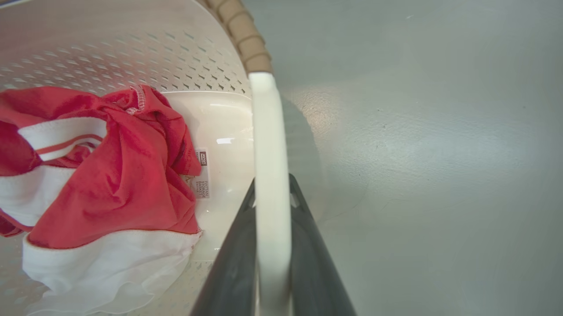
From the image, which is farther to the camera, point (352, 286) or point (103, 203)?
point (352, 286)

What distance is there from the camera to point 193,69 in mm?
170

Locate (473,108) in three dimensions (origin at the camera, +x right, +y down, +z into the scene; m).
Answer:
(0.172, -0.059, 0.187)

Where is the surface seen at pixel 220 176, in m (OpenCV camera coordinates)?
(-0.062, 0.002, 0.218)

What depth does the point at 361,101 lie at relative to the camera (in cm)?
20.6

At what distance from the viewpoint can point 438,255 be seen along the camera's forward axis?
20.3 centimetres

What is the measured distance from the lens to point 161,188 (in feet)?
0.534

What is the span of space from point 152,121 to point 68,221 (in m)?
0.091

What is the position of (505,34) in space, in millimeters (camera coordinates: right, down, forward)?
(195, -122, 174)

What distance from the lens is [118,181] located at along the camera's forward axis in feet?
0.489

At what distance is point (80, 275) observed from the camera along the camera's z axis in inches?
6.47

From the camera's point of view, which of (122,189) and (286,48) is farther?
(286,48)

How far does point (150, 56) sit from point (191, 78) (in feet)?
0.110

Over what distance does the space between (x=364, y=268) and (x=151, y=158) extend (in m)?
0.220

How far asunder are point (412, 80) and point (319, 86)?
0.277ft

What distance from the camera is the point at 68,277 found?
158 mm

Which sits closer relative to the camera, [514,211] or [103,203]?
[103,203]

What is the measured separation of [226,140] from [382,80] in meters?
0.160

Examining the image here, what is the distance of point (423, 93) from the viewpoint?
0.194 meters

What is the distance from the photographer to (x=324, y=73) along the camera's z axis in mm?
210

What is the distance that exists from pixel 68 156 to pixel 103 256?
0.270 feet
